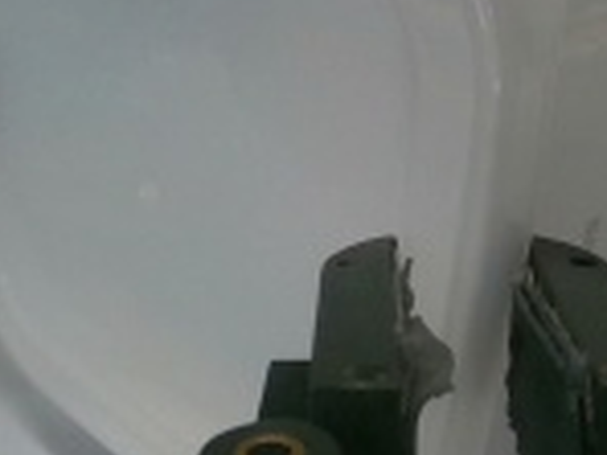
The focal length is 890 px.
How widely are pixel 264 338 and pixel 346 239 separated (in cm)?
3.3

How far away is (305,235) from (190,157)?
0.03 metres

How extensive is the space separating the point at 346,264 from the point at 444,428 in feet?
0.07

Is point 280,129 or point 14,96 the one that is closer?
point 280,129

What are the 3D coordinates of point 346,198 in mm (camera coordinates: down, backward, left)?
(-4, -114, -6)

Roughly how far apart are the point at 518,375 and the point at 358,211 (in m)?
0.03

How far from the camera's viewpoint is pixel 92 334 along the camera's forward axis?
18.3 cm

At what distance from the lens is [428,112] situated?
9.7 cm

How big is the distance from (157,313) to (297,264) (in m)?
0.05

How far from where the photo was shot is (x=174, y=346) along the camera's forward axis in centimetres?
16.7

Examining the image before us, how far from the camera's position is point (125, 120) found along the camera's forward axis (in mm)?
160

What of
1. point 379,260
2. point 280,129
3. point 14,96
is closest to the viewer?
point 379,260

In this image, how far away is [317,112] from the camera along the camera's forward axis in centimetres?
11.5

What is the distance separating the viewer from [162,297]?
0.17 m

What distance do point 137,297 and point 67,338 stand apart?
1.06 inches

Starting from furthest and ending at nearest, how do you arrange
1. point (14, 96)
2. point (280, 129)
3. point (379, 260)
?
point (14, 96) > point (280, 129) > point (379, 260)

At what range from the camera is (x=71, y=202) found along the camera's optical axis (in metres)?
0.18

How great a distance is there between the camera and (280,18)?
0.12 meters

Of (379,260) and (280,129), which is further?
(280,129)

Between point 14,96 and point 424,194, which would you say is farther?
point 14,96

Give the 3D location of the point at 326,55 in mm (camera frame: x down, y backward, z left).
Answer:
(-21, -110, -3)

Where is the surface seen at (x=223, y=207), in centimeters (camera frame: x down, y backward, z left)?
(-0.3, -14.2, 1.2)

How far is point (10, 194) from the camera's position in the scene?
0.618ft
